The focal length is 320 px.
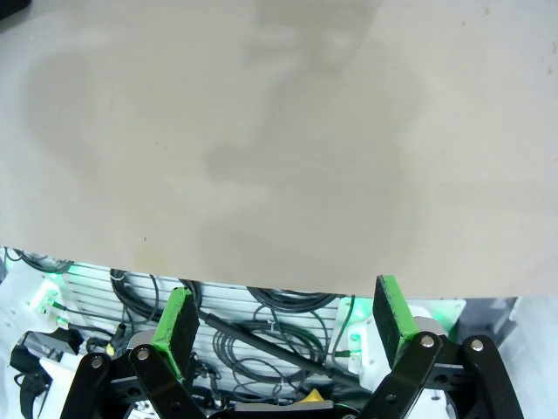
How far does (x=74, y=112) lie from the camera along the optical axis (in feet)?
0.801

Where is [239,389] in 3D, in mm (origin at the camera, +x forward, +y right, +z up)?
(708, -101, -429)

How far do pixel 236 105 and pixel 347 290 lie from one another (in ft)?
0.703

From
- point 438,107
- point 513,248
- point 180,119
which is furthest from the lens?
point 513,248

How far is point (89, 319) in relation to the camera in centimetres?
65.5

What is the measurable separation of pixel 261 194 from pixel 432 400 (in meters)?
0.386

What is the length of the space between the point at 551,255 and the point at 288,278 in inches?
12.60

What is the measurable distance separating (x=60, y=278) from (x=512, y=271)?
0.815 m

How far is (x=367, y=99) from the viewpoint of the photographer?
22.2 cm

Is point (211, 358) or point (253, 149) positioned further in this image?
point (211, 358)

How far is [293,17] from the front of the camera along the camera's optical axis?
0.195 meters

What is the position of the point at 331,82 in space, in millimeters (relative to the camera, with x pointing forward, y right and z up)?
(218, 38, 100)

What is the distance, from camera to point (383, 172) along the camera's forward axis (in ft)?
0.825

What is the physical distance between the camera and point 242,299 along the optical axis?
0.554 metres

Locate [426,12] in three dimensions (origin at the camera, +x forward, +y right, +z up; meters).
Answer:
(0.179, 0.108, 0.150)

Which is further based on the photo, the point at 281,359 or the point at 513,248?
the point at 281,359

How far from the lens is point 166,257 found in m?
0.325

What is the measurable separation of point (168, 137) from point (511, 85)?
294 mm

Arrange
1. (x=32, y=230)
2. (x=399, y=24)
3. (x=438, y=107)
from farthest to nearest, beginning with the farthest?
(x=32, y=230) → (x=438, y=107) → (x=399, y=24)

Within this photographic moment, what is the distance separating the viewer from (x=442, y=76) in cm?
20.3

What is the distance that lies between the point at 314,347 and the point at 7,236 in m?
0.592

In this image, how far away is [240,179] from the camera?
268 mm

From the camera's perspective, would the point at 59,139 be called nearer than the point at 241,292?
Yes
